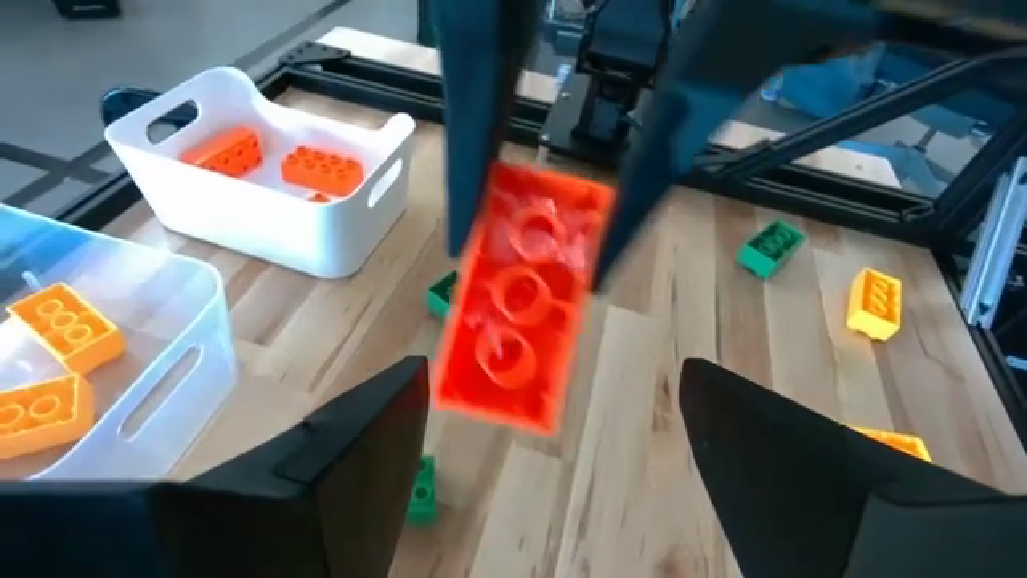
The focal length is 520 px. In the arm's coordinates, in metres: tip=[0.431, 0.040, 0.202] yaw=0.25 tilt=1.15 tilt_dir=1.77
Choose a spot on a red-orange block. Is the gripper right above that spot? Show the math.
Red-orange block: at (536, 233)
Going straight down, the gripper lands at: (558, 408)
Error right in the image: about -0.007 m
Error up in the image: about 0.034 m
Image right, in the arm's axes = (cos(yaw), sin(yaw)) = (cos(0.25), sin(0.25)) = (0.969, 0.247)
Image up, in the arm's axes = (-sin(yaw), cos(yaw)) = (-0.247, 0.969)
Move = error right * image right + error up * image up = -0.007 * (0.969, 0.247) + 0.034 * (-0.247, 0.969) = (-0.015, 0.031) m
Target = tip + move = (0.431, 0.040) + (-0.015, 0.031) = (0.416, 0.071) m
Length of the move = sqrt((-0.015)^2 + 0.031^2) = 0.034 m
Lined up (within 0.02 m)? 0.034 >= 0.02, so no
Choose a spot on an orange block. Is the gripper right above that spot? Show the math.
Orange block: at (81, 336)
Going straight down, the gripper lands at: (558, 408)
Error right in the image: about -0.267 m
Error up in the image: about 0.147 m
Image right, in the arm's axes = (cos(yaw), sin(yaw)) = (cos(0.25), sin(0.25)) = (0.969, 0.247)
Image up, in the arm's axes = (-sin(yaw), cos(yaw)) = (-0.247, 0.969)
Move = error right * image right + error up * image up = -0.267 * (0.969, 0.247) + 0.147 * (-0.247, 0.969) = (-0.295, 0.076) m
Target = tip + move = (0.431, 0.040) + (-0.295, 0.076) = (0.136, 0.116) m
Length of the move = sqrt((-0.295)^2 + 0.076^2) = 0.305 m
Lined up (within 0.02 m)? 0.305 >= 0.02, so no
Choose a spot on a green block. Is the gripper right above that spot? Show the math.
Green block: at (764, 254)
Going straight down, the gripper lands at: (558, 408)
Error right in the image: about 0.228 m
Error up in the image: about 0.287 m
Image right, in the arm's axes = (cos(yaw), sin(yaw)) = (cos(0.25), sin(0.25)) = (0.969, 0.247)
Image up, in the arm's axes = (-sin(yaw), cos(yaw)) = (-0.247, 0.969)
Move = error right * image right + error up * image up = 0.228 * (0.969, 0.247) + 0.287 * (-0.247, 0.969) = (0.150, 0.334) m
Target = tip + move = (0.431, 0.040) + (0.150, 0.334) = (0.581, 0.374) m
Length of the move = sqrt(0.150^2 + 0.334^2) = 0.366 m
Lined up (within 0.02 m)? 0.366 >= 0.02, so no
